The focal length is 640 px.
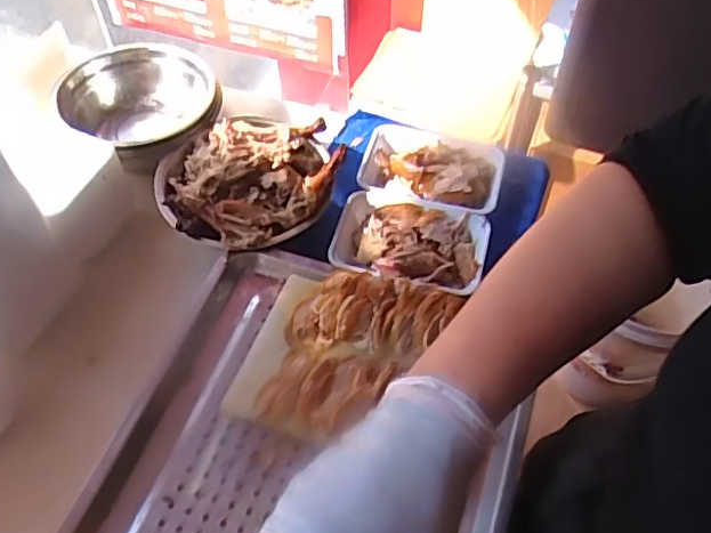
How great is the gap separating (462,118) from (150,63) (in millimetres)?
1506

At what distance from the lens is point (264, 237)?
701mm

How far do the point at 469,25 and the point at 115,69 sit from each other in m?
1.40

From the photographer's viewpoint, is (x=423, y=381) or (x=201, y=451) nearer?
(x=423, y=381)

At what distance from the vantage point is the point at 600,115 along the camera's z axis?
3.662ft

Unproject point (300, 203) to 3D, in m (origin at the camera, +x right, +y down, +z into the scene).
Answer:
(-0.058, -0.066, 0.694)

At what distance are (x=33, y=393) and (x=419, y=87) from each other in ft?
5.32

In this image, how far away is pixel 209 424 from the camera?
0.57m

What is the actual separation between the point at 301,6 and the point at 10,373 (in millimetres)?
1418

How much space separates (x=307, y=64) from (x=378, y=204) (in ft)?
4.38

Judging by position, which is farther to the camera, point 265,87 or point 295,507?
point 265,87

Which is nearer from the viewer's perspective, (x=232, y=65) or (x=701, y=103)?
(x=701, y=103)

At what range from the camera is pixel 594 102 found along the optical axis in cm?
110.9

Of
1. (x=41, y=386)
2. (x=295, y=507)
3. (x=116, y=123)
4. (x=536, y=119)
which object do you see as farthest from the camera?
(x=536, y=119)

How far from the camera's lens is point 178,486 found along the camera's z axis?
55.2 cm

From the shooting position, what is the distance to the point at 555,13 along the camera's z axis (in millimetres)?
1428

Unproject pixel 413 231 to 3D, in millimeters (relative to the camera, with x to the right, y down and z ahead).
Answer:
(67, -40, 734)

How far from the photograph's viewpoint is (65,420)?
639mm

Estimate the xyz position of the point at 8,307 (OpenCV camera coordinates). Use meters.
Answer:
(-0.322, 0.039, 0.609)

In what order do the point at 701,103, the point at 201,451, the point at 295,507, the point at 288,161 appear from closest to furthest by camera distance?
the point at 295,507 < the point at 201,451 < the point at 288,161 < the point at 701,103

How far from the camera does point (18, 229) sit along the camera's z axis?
23.48 inches

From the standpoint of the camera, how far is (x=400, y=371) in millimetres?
603

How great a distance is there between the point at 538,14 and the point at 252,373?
60.87 inches
